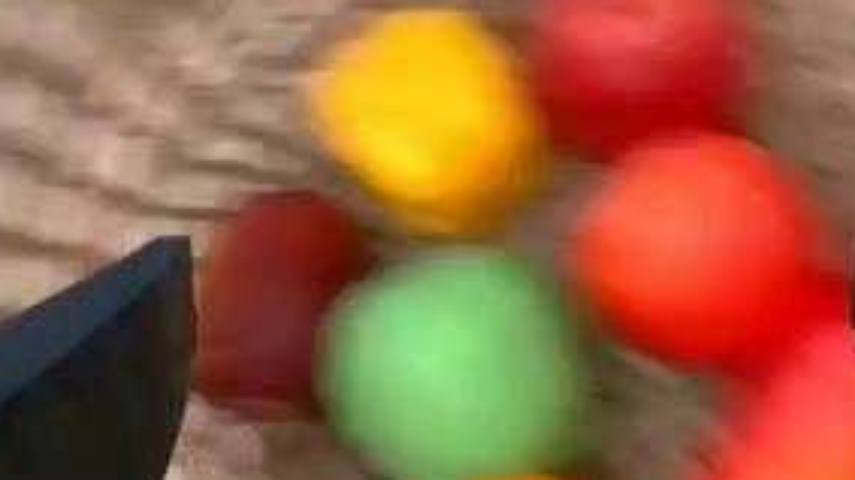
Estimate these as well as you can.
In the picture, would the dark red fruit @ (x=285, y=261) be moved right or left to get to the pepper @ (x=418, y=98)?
right
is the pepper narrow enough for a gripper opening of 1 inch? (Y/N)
N
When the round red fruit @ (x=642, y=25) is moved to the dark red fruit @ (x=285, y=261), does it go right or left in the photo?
left
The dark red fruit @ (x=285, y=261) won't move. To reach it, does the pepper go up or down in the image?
down
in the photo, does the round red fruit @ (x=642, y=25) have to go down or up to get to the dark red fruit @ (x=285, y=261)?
down
